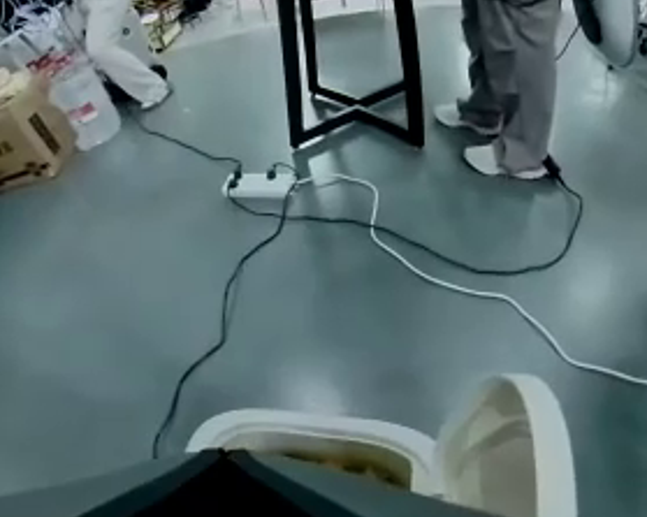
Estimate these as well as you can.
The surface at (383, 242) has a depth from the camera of 96.3 cm.
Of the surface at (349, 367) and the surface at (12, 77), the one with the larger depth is the surface at (12, 77).
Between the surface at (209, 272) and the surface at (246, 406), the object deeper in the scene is the surface at (209, 272).
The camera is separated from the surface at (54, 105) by 142.7 cm.
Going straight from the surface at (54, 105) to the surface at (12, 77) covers 27.7 cm.
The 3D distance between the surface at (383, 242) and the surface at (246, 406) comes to 54.8 cm.
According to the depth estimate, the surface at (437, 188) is 107.0 cm from the camera.
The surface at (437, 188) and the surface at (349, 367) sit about 61.3 cm from each other.
